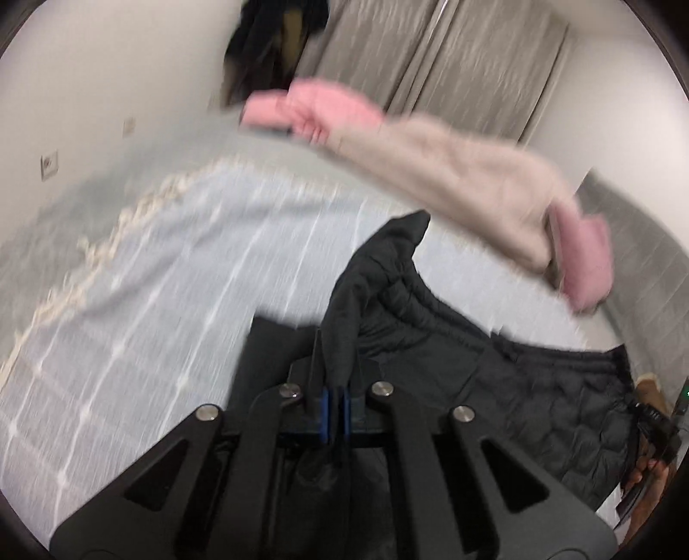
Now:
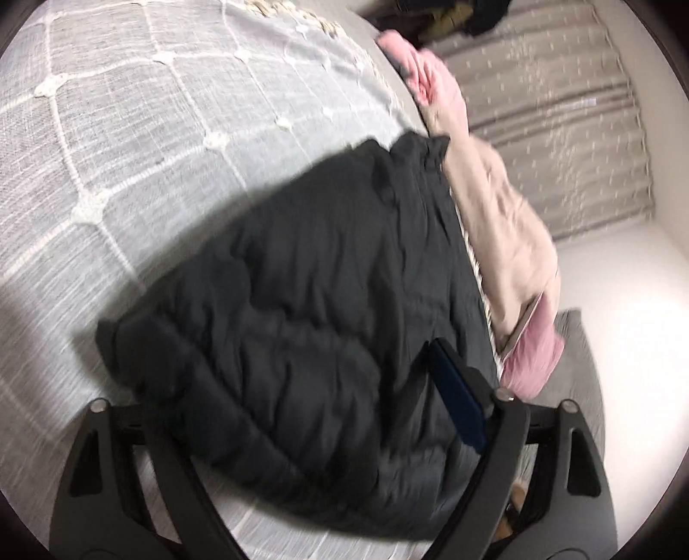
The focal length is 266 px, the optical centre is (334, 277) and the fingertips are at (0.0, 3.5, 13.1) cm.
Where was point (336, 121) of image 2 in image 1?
[221, 319]
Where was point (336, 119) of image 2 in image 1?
[221, 315]
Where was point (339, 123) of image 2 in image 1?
[226, 314]
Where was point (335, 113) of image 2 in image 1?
[218, 310]
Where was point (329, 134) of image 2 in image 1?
[223, 344]
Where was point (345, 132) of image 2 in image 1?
[237, 316]
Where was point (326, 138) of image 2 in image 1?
[222, 352]
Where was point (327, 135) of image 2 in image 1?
[222, 348]
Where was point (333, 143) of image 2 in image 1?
[231, 348]
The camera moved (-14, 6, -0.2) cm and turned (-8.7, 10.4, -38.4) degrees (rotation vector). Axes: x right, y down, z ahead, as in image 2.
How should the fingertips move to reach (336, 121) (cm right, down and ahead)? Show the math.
In image 1: (221, 319)
Lens distortion: too large to triangulate
Depth by eye ~ 20.0 cm
Right of the camera ~ 0.1 cm
Down from the camera ~ -13.3 cm
From the fingertips = (right, down, depth) - fingertips = (0.1, -13.3, 20.0) - (0.0, 3.5, 13.1) = (0.1, -16.8, 6.9) cm
Would closing now pinch that exact spot? no
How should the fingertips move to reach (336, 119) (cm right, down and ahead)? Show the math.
In image 1: (221, 315)
Lens distortion: too large to triangulate
Depth by eye ~ 20.3 cm
Right of the camera ~ 0.2 cm
Down from the camera ~ -13.8 cm
From the fingertips = (right, down, depth) - fingertips = (0.2, -13.8, 20.3) - (0.0, 3.5, 13.1) = (0.2, -17.3, 7.2) cm
Would closing now pinch that exact spot? no
